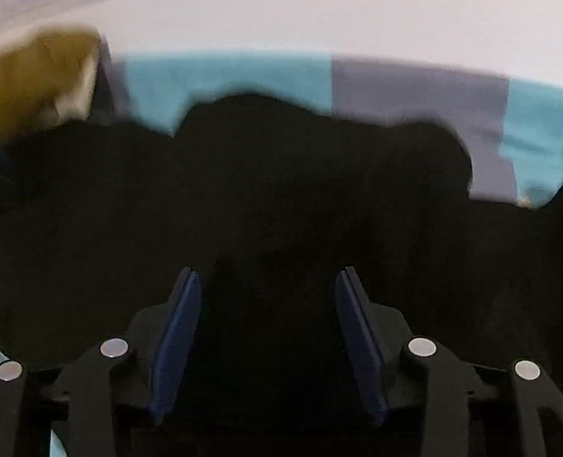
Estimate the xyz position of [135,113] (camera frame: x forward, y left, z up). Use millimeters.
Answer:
(407, 178, 137)

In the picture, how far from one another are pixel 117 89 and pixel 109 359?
16.61 inches

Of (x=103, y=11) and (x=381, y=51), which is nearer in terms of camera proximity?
(x=381, y=51)

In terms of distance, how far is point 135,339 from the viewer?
0.277 feet

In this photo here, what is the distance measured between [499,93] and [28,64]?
1.596 feet

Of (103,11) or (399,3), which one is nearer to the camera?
(399,3)

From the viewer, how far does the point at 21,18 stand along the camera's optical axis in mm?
385

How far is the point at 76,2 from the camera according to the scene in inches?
13.68

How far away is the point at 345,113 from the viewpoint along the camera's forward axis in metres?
0.34

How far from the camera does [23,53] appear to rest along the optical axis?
0.32m

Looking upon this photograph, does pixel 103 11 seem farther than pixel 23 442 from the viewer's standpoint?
Yes

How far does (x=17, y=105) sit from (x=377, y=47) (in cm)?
35.9

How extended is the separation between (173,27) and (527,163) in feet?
1.24

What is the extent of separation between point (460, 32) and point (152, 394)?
33.4 cm

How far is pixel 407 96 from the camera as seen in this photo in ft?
1.01

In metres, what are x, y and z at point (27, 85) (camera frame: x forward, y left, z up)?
(0.295, 0.266, 0.142)

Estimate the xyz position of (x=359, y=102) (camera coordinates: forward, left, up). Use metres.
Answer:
(0.326, -0.074, 0.116)

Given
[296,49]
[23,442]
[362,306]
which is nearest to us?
[23,442]

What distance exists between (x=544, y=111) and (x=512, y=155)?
0.180 ft

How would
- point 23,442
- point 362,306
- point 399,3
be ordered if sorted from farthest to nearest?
point 399,3 → point 362,306 → point 23,442

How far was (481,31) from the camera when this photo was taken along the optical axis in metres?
0.25

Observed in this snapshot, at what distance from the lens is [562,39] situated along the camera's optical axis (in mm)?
222

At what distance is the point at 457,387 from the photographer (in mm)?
66
